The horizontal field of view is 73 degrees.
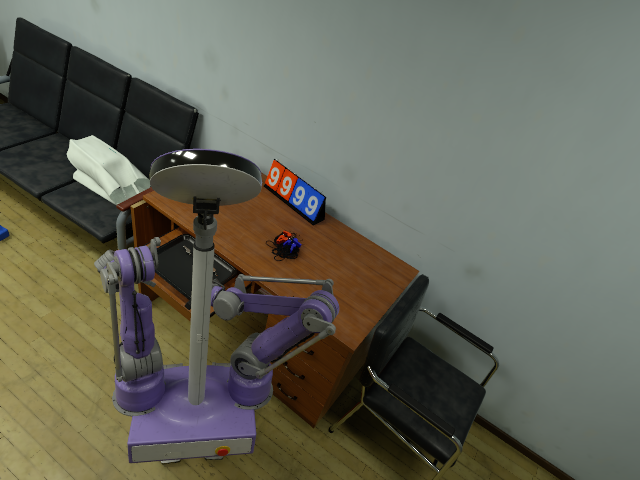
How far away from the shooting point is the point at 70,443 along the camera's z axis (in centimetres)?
187.6

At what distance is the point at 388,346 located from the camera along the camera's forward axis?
5.571 ft

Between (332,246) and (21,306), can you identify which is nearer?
(332,246)

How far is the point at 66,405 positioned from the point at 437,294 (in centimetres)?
182.3

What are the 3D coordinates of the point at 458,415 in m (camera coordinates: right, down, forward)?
(0.597, 0.756, 1.853)

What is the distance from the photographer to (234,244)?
190.9cm

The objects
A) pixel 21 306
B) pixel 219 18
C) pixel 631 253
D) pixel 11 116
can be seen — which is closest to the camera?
pixel 631 253

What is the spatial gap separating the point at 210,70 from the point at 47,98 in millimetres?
1296

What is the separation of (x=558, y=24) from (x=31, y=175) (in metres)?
2.64

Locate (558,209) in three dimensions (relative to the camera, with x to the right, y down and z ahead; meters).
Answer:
(0.897, -0.115, 1.618)

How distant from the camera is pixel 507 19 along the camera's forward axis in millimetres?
1421

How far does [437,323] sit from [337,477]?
0.88m

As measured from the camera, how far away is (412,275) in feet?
6.60

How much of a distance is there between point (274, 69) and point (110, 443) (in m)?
1.85

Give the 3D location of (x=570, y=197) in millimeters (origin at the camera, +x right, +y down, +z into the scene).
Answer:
(917, -156, 1575)

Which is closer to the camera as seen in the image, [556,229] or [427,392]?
[556,229]

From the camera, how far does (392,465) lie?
2.11 meters

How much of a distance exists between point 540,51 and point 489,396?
1674mm

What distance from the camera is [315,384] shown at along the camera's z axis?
1.92 meters

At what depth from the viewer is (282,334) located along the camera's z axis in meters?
1.27

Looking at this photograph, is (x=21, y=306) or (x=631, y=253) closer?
(x=631, y=253)

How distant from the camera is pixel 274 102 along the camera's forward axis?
210.8cm

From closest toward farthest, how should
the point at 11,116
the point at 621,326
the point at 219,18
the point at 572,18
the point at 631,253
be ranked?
the point at 572,18
the point at 631,253
the point at 621,326
the point at 219,18
the point at 11,116
